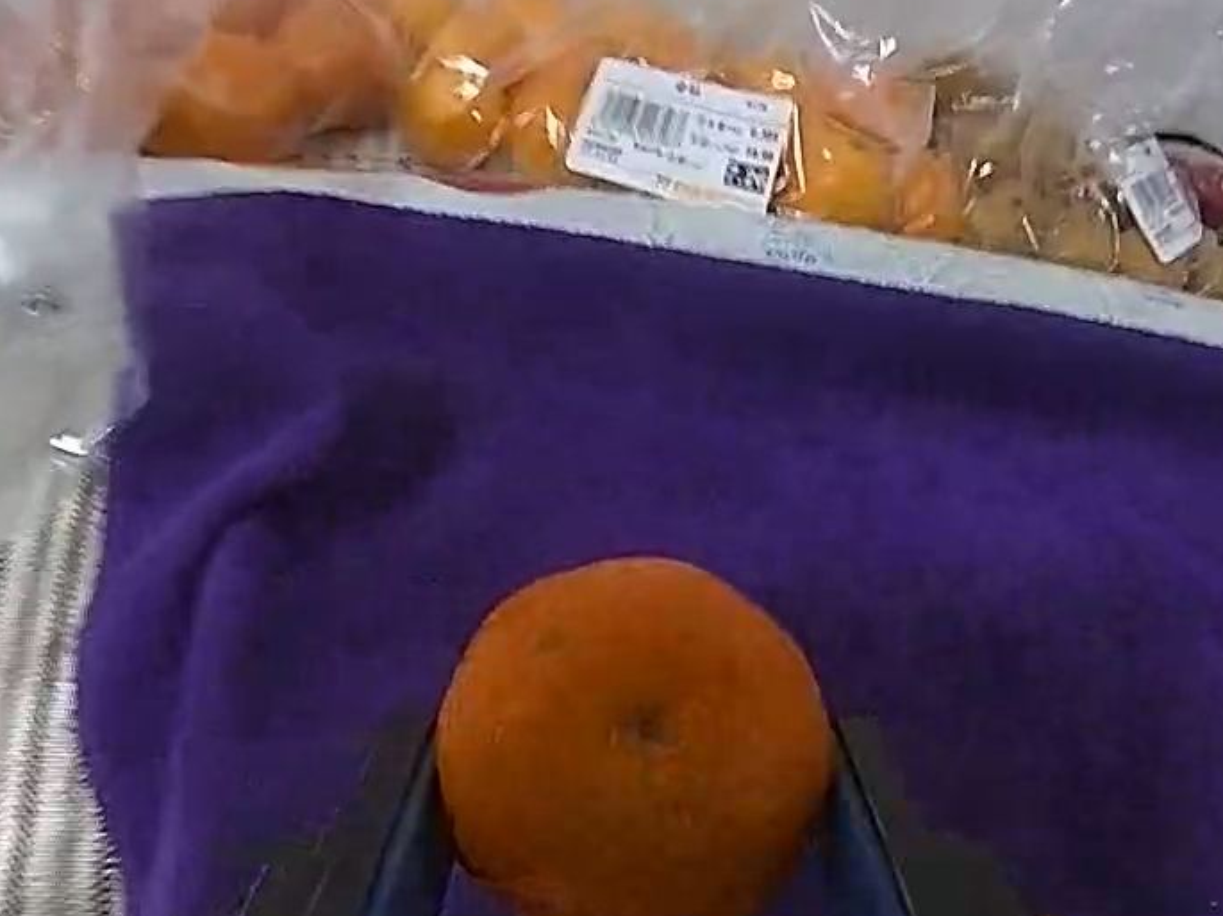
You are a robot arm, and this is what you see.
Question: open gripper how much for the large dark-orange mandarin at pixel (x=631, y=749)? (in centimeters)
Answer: 4.0 cm

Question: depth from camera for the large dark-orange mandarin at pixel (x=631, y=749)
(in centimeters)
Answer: 10.0 cm

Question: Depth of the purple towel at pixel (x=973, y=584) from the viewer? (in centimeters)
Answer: 23.5 cm

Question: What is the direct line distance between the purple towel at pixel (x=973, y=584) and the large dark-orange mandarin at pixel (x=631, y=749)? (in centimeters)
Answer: 15.5 cm

